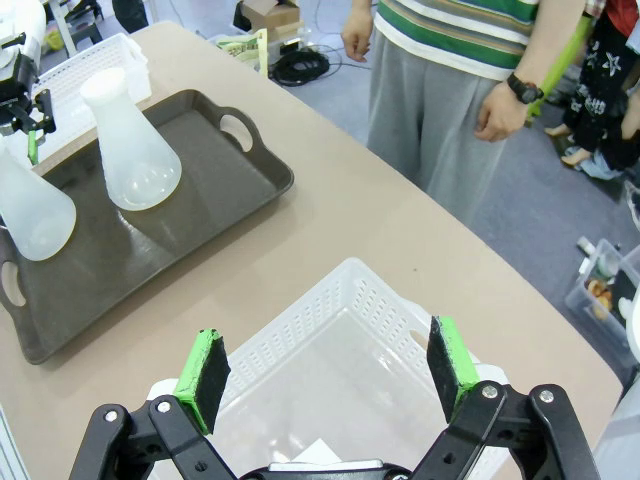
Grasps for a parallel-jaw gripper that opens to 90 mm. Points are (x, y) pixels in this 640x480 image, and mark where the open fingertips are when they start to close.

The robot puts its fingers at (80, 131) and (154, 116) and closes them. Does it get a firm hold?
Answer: No

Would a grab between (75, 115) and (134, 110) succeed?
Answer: Yes

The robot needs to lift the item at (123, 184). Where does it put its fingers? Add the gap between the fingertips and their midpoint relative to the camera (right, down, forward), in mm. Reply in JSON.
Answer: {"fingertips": [[76, 116], [143, 101]], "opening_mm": 84, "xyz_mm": [-223, -147, 316]}

